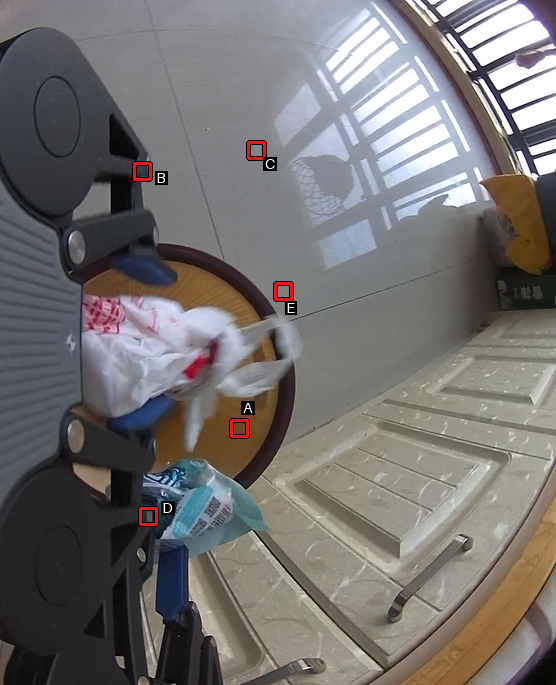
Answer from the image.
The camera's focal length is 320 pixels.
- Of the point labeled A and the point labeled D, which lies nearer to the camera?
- The point labeled D
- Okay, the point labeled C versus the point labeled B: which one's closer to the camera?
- The point labeled B
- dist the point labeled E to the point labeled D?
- 53.4 cm
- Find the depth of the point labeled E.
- 59.2 cm
